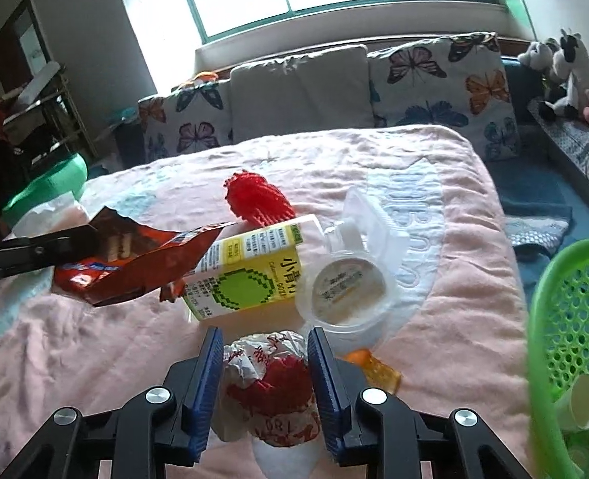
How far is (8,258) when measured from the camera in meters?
0.101

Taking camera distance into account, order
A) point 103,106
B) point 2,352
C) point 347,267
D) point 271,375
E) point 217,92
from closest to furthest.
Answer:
point 271,375, point 347,267, point 2,352, point 217,92, point 103,106

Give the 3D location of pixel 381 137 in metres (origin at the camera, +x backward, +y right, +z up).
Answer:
(-0.504, 0.151, 0.174)

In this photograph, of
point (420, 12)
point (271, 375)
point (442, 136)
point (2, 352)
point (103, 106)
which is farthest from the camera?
point (103, 106)

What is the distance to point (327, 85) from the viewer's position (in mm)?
1079

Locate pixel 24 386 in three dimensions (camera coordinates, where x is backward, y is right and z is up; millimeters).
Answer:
(-223, -300, -163)

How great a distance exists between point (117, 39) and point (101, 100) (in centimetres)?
44.1

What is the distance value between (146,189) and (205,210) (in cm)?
24.2

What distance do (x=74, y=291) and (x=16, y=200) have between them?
0.714 metres

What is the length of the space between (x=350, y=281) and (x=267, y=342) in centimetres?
11.7

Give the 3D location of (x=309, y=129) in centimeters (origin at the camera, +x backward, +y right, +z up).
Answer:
(-114.4, 6.3, 41.9)

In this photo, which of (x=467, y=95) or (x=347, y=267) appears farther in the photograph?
(x=467, y=95)

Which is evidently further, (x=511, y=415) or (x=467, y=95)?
(x=467, y=95)

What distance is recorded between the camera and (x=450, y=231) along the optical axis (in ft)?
0.915

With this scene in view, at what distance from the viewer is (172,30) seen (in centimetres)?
161.4

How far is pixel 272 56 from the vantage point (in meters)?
1.660

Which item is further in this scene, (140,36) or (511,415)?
(140,36)

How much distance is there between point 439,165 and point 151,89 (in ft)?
5.516

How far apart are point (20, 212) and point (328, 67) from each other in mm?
1101

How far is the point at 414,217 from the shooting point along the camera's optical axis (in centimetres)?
31.7

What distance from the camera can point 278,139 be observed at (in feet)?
1.993

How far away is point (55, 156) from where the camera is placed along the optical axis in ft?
5.168

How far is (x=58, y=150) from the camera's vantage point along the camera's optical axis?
1649mm
